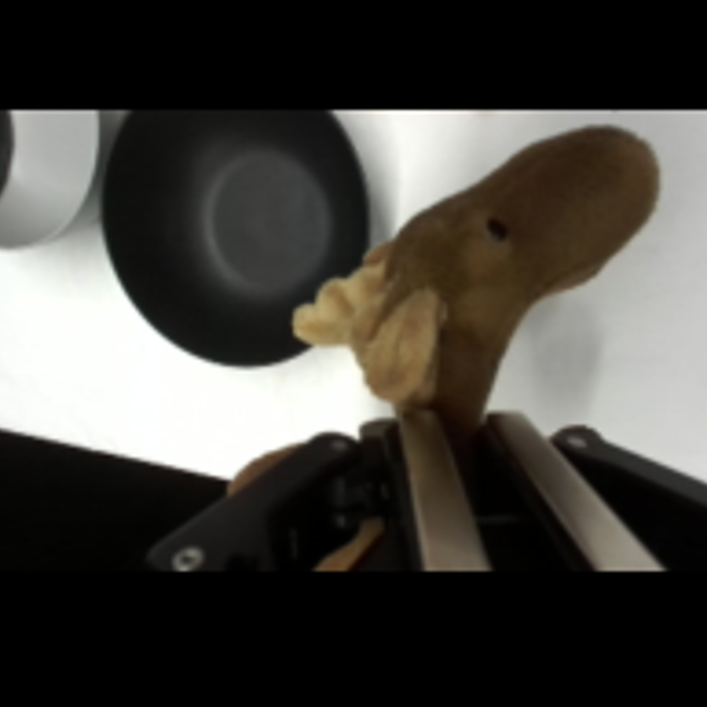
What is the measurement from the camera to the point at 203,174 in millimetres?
301

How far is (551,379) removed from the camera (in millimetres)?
300

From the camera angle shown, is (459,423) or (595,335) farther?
(595,335)

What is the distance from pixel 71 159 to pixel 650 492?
0.396m

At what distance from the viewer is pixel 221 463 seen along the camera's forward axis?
376mm

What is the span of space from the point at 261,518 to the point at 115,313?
332 mm

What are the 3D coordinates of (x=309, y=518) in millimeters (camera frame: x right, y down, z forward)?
(-10, 36, 98)

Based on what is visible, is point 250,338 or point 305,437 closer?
point 250,338

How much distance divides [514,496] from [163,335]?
0.254 m

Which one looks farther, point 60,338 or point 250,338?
point 60,338

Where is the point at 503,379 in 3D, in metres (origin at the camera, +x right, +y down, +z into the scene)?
(0.102, 0.017, 0.306)

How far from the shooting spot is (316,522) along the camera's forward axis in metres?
0.100

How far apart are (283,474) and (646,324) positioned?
270mm

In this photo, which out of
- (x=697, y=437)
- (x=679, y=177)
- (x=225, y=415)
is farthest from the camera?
(x=225, y=415)

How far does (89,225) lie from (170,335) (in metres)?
0.133

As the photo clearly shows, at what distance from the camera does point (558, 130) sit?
10.25 inches

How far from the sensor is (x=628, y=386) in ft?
0.957

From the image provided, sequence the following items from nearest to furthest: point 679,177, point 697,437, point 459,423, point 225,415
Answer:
point 459,423 → point 679,177 → point 697,437 → point 225,415

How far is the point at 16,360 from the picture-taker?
39.4 centimetres

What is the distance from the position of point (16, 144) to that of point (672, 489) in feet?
1.442

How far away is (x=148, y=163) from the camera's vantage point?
273mm

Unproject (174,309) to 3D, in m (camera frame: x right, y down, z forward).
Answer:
(-0.124, -0.030, 0.300)

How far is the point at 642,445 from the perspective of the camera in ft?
0.982
